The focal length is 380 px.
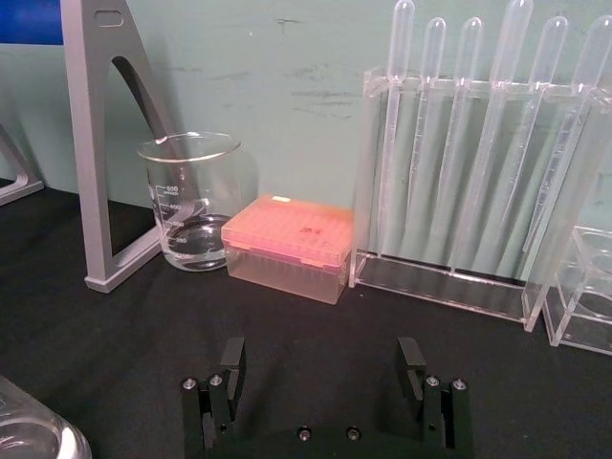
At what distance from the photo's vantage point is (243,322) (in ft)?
1.018

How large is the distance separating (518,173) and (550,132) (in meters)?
0.039

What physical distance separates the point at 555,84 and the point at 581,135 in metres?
0.042

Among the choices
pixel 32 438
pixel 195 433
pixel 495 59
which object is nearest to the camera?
pixel 195 433

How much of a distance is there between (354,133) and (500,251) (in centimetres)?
17.7

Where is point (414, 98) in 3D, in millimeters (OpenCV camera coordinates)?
(93, -110, 315)

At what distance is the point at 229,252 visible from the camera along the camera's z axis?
35.3 cm

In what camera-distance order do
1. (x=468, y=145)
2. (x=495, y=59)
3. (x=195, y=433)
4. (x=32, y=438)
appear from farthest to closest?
(x=468, y=145) > (x=495, y=59) > (x=32, y=438) > (x=195, y=433)

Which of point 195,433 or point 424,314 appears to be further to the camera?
point 424,314

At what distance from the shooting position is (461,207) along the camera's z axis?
34.6 centimetres

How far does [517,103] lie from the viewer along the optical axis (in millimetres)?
286

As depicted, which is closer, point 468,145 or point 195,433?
point 195,433

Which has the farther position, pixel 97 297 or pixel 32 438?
pixel 97 297

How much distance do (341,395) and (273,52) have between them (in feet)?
0.972

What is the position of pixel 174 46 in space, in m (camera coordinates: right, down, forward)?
(-0.132, -0.187, 0.382)

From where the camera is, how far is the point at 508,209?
1.087 ft

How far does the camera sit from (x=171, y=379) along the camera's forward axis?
0.262 metres

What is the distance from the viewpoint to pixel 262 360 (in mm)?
276

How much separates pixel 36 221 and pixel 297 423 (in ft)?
1.401

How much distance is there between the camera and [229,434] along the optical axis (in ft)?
0.396

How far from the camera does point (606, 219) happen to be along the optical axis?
0.308 meters

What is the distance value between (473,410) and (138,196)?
1.469ft

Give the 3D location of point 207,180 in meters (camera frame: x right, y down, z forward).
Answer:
(-0.084, -0.043, 0.331)
